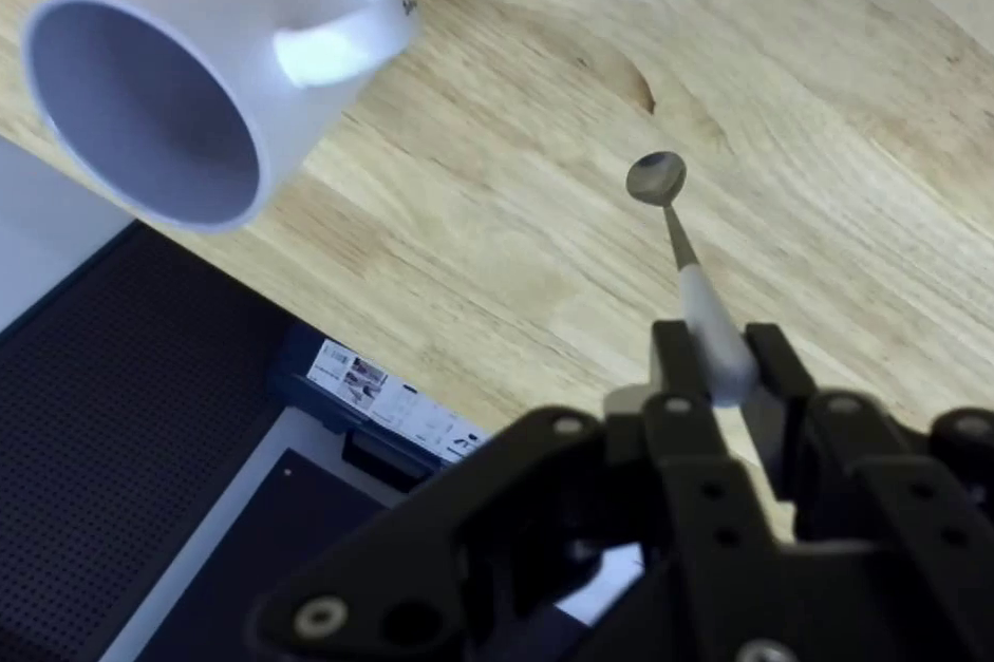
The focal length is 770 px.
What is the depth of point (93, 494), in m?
0.895
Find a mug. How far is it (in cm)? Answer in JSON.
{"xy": [204, 56], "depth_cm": 22.0}
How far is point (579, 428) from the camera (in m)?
0.118
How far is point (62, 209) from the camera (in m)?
1.050
